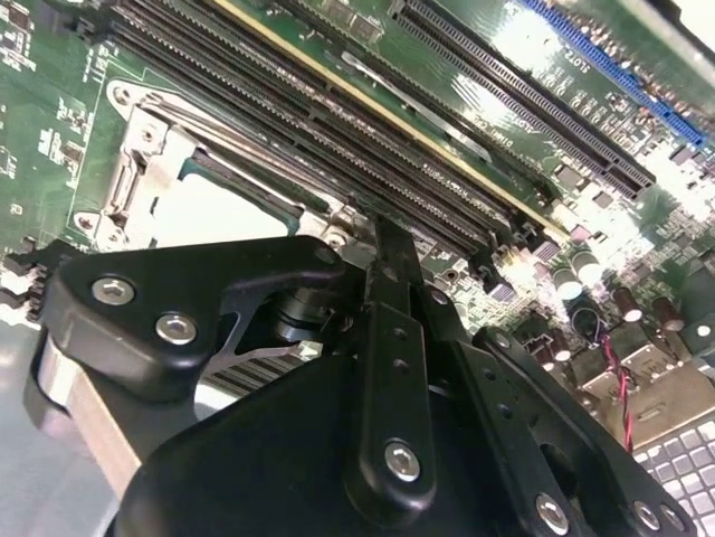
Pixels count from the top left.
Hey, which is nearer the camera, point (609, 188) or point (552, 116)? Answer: Pretty sure it's point (552, 116).
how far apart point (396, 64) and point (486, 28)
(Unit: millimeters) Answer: Around 26 millimeters.
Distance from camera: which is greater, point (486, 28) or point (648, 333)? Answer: Looks like point (648, 333).
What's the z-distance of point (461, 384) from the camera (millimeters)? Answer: Around 89 millimeters.
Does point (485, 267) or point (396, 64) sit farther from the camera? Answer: Point (485, 267) is the more distant one.
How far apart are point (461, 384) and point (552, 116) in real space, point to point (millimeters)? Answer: I'd say 78 millimeters.
